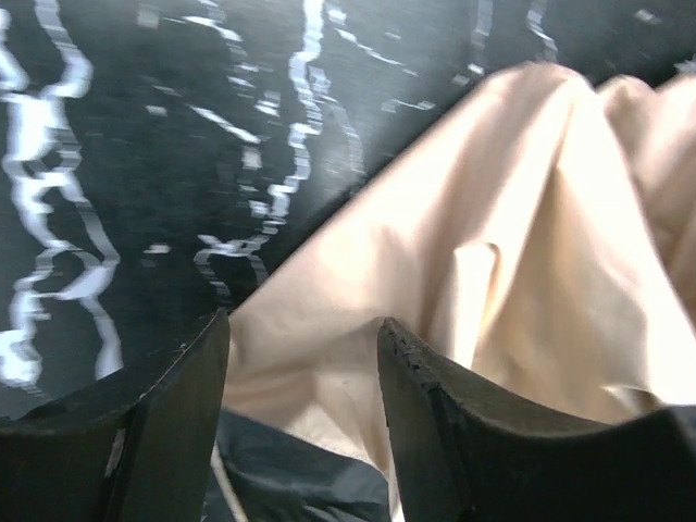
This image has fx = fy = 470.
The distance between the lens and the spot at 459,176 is 5.3 inches.
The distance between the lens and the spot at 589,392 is 4.7 inches.
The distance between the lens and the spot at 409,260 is 5.4 inches.
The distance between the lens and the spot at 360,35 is 5.0 inches.
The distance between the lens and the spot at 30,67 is 4.2 inches.
